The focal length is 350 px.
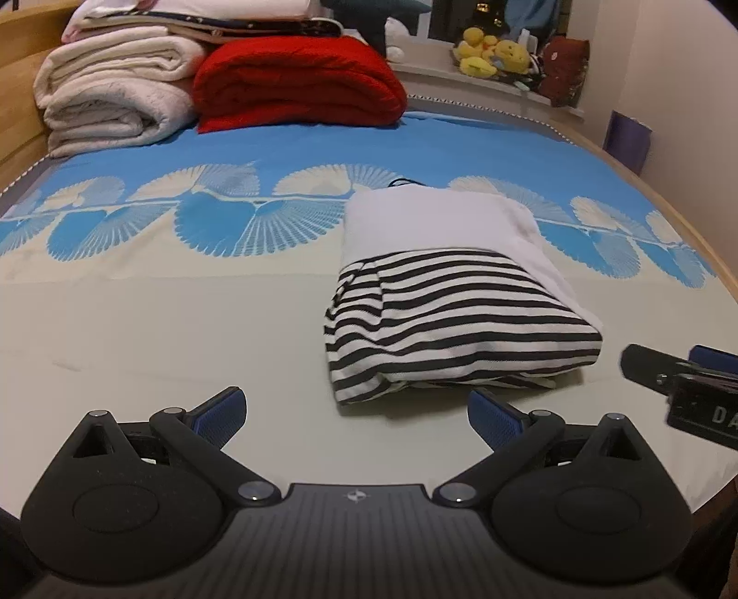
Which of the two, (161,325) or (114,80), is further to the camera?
(114,80)

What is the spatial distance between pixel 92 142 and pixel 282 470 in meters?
1.082

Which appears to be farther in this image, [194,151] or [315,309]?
[194,151]

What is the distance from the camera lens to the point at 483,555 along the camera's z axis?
0.137 ft

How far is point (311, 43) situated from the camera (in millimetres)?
683

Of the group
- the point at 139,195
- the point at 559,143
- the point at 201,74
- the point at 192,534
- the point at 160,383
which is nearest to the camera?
the point at 192,534

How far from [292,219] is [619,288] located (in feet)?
1.750

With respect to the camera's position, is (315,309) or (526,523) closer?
(526,523)

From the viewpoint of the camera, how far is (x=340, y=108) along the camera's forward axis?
2.638ft

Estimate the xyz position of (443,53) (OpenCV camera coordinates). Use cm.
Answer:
(50.2, -158.1, 162.7)

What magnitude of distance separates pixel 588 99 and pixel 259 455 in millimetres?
1812

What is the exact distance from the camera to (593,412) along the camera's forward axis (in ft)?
0.926

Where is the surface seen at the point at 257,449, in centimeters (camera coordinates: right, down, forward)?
(-8.0, 10.8, 23.9)

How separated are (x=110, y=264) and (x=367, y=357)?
39.5 cm

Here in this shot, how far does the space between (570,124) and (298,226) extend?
1.543 metres

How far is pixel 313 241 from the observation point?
445 mm

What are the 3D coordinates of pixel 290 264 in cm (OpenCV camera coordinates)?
(-8.6, -5.5, 40.7)

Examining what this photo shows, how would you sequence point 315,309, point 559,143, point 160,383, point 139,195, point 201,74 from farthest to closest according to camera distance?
point 559,143, point 201,74, point 139,195, point 315,309, point 160,383

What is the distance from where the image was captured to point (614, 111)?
3.252 feet

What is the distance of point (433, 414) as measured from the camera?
0.884 ft

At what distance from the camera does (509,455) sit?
0.071m

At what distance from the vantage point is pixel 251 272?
0.392 meters

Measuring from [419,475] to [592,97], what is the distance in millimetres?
1747
